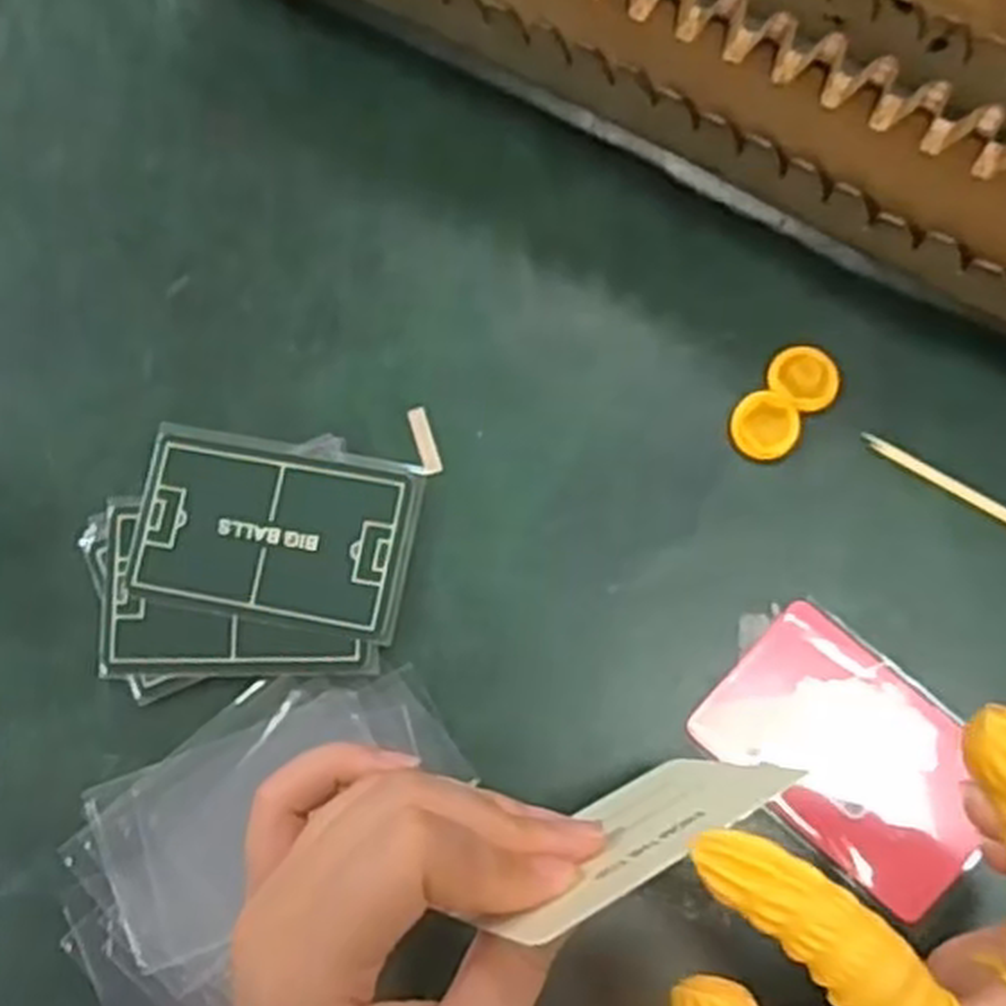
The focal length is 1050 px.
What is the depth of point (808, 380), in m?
0.328
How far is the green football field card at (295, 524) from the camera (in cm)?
33.4
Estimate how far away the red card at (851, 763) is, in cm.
31.3
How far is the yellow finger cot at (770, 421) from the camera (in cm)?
32.7
